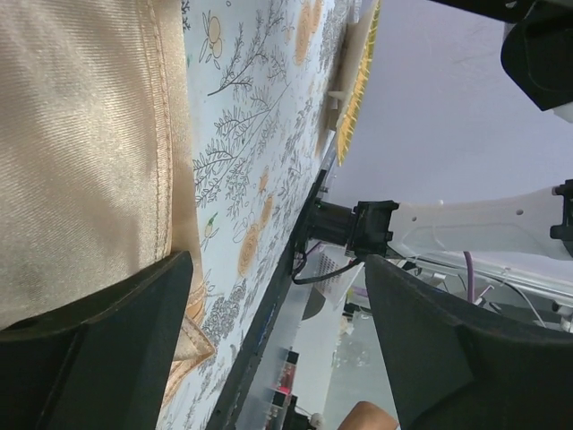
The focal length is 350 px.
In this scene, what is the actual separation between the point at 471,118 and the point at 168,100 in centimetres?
67.1

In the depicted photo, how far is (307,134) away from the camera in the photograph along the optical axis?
390 millimetres

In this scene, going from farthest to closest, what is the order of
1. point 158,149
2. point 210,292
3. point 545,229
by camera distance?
point 545,229 → point 210,292 → point 158,149

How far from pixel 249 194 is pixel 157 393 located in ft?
0.478

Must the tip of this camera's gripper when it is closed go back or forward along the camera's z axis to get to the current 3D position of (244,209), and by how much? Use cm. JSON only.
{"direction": "forward", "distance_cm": 8.7}

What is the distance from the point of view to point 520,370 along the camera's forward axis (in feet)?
0.178

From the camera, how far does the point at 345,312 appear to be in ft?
10.059

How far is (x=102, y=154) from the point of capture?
9.4 cm

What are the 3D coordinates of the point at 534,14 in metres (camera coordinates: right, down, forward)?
(0.108, -0.087, 0.148)

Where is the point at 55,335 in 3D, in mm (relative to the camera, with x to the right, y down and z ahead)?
(-40, 21, 63)

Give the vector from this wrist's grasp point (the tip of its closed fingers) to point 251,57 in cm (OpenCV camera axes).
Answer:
(-1.3, -10.2, 3.5)

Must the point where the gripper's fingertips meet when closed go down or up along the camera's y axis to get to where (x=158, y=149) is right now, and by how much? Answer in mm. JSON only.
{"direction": "up", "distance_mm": 41}

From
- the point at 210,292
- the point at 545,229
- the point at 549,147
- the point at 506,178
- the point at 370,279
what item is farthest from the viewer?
the point at 506,178

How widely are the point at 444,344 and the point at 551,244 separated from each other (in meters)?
0.350

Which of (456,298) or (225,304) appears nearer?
(456,298)

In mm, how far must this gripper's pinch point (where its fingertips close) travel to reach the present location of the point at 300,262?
392

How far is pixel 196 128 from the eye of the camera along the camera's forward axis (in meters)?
0.146

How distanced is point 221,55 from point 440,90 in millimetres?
593

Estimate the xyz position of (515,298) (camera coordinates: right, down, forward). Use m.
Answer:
(0.593, 0.202, 0.872)

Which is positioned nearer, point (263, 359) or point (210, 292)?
point (210, 292)

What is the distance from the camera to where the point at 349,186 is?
2.703 feet

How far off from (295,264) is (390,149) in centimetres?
37.0

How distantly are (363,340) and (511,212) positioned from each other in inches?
108.44

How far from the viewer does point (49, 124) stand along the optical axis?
3.02 inches

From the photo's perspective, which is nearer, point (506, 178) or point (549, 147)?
point (549, 147)

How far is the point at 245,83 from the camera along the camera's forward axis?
0.186 metres

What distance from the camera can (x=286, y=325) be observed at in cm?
65.9
